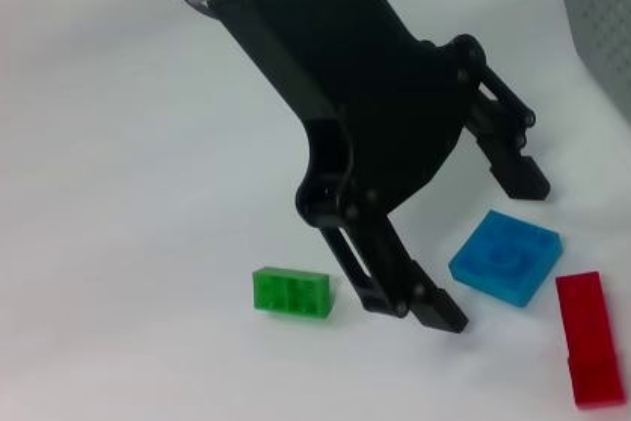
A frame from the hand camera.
Q: Suppose the image is rotated 180 degrees. Which of the red block at column 594, row 364 or the blue block at column 506, row 258 would end up nearer the top edge? Format: JSON
A: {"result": "the red block"}
Q: If a crop mistakenly cut the red block at column 594, row 364 out of the photo, which half was kept, right or left? Format: JSON
A: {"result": "left"}
Q: Reading this image like a line of Arabic text, which would you reach first, the green block at column 281, row 291 or the red block at column 594, row 364? Format: JSON
A: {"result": "the red block"}
Q: To shift a digital zoom from framing the green block at column 281, row 291 to framing the blue block at column 506, row 258, which horizontal direction must the view pan in the image, left or right? Format: JSON
A: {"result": "right"}
